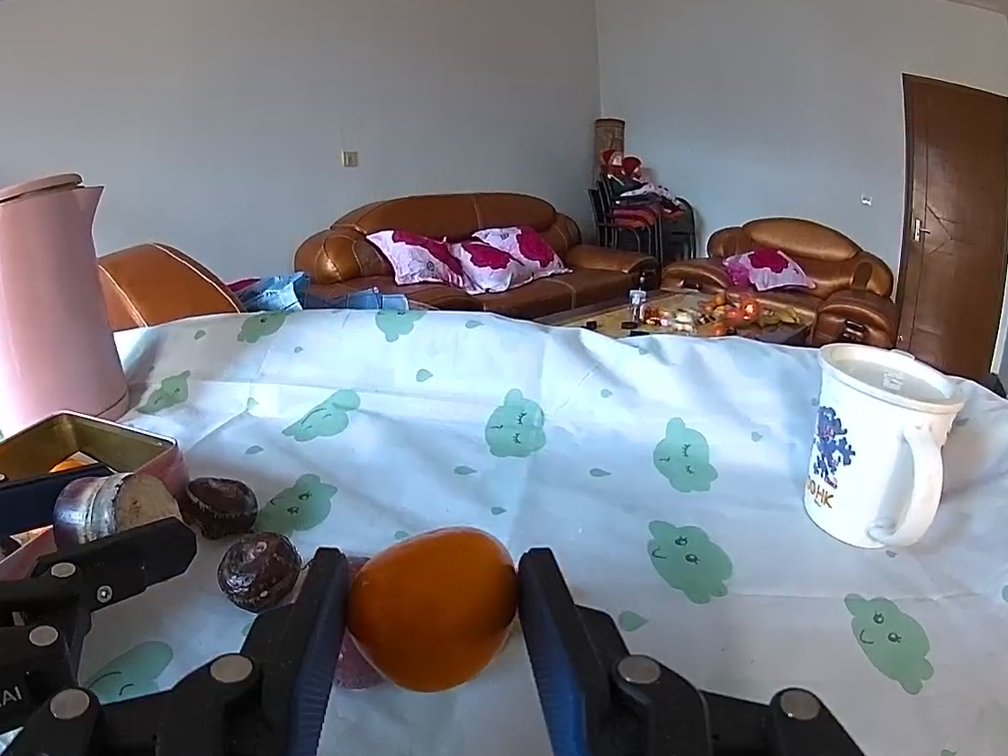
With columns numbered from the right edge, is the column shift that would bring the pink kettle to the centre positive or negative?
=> negative
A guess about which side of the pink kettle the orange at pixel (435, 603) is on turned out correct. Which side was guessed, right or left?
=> right
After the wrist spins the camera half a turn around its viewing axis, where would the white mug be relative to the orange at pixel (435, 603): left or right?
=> left
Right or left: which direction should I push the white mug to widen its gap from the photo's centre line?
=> right
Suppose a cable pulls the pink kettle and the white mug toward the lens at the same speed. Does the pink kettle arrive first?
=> no
